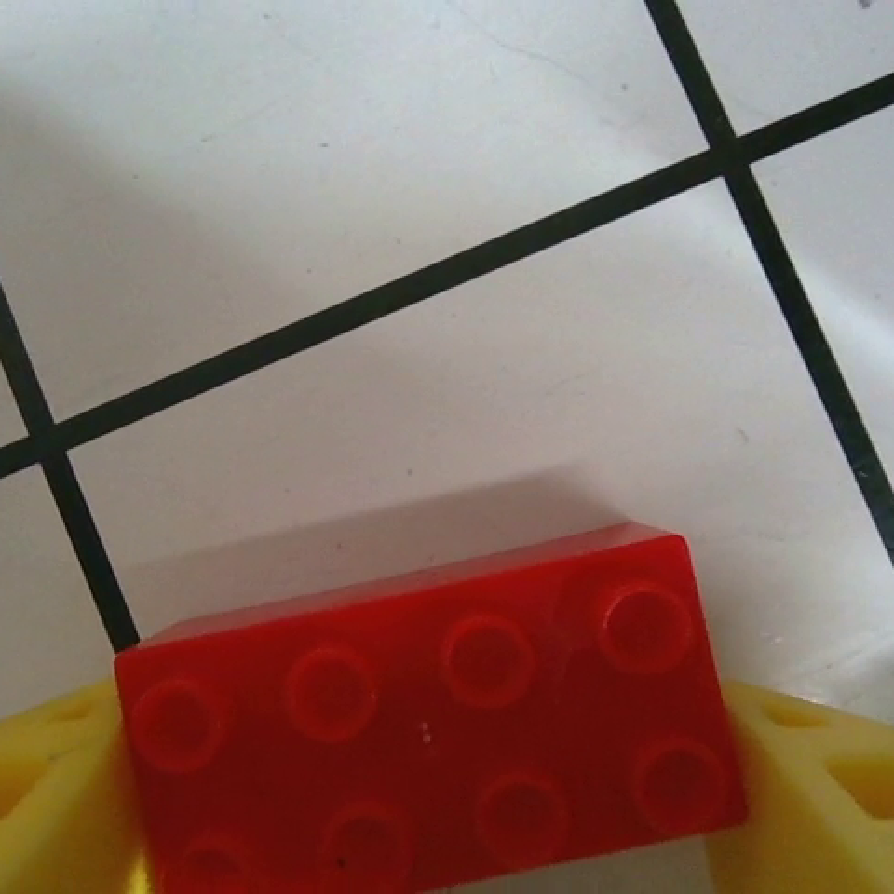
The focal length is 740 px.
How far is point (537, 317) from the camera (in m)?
0.098
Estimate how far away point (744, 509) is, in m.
0.096
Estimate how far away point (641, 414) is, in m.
0.097
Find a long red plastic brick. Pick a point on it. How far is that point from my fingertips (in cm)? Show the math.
Where the fingertips would meet: pixel (430, 719), depth ≈ 9.4 cm
Long red plastic brick: pixel (507, 712), depth ≈ 7.3 cm
Forward = object depth - fingertip depth = 7.3 - 9.4 = -2.1 cm
Right of the fingertips ≈ 0.7 cm
Down from the fingertips ≈ -0.8 cm
Straight-line distance = √(forward² + right² + down²) = √((-2.1)² + 0.7² + (-0.8)²) = 2.4 cm
